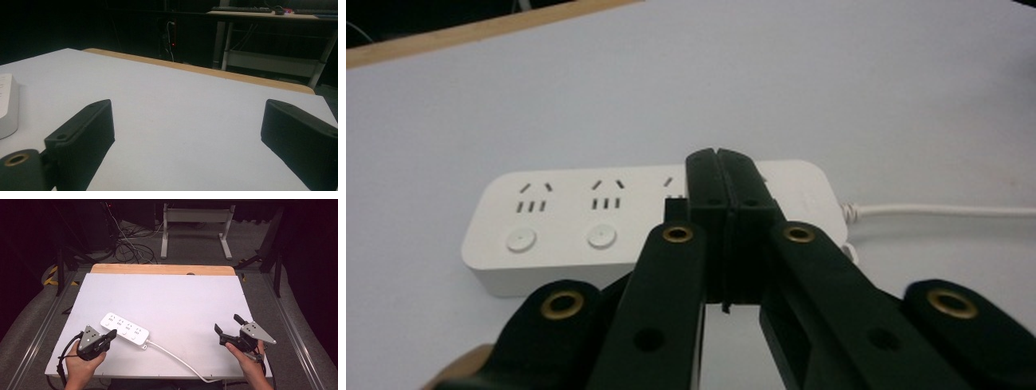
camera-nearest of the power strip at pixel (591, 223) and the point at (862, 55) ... The power strip at pixel (591, 223)
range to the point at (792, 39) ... 392 mm
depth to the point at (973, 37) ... 391 mm
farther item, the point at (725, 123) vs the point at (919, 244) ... The point at (725, 123)
